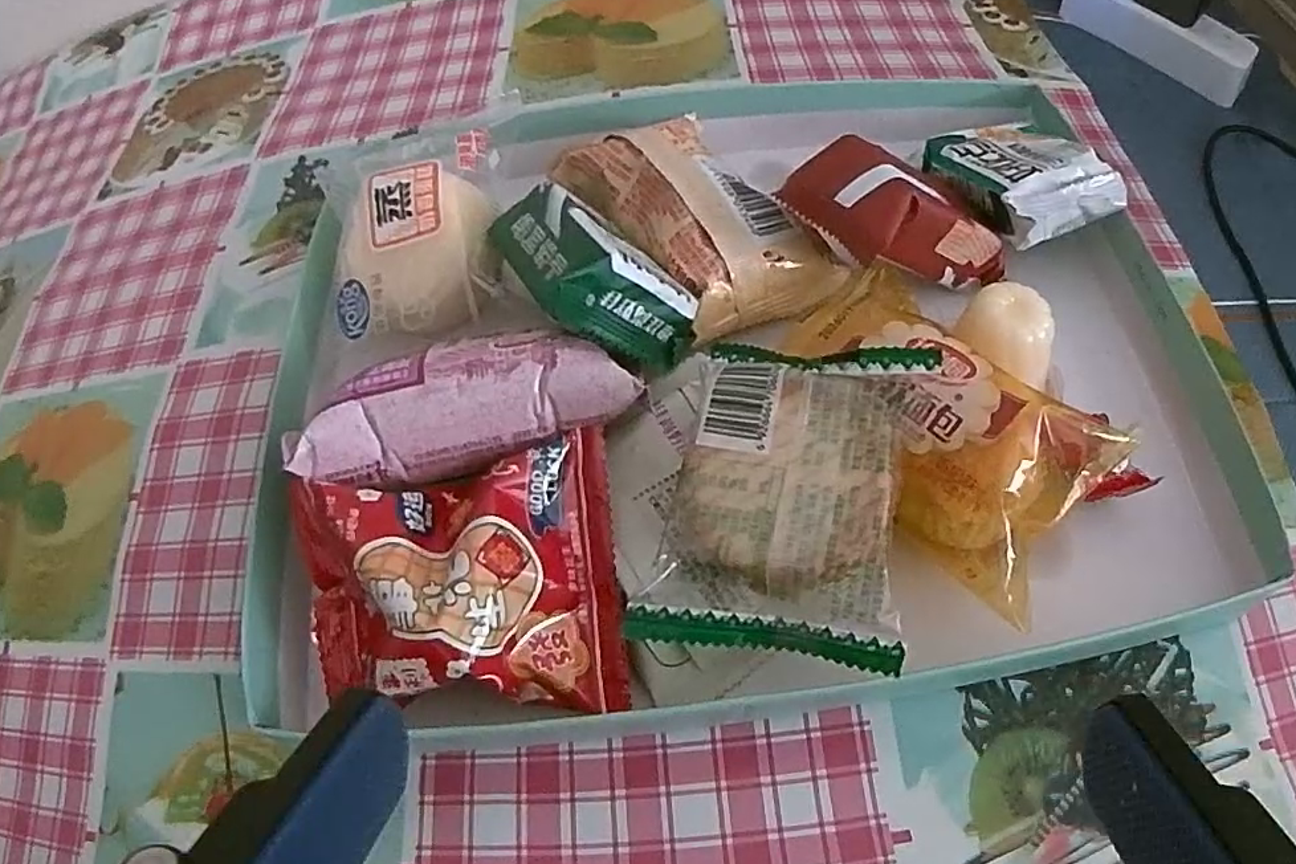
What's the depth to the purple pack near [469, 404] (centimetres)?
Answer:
20 centimetres from the camera.
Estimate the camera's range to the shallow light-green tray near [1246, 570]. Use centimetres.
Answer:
That's 21 centimetres.
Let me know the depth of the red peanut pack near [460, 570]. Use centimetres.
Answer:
18 centimetres from the camera.
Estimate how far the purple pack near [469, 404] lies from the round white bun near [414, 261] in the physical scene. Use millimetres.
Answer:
About 66 millimetres, straight-line.
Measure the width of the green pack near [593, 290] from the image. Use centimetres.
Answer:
Best guess: 3 centimetres.
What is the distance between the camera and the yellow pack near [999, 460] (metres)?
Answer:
Maybe 0.19 metres.
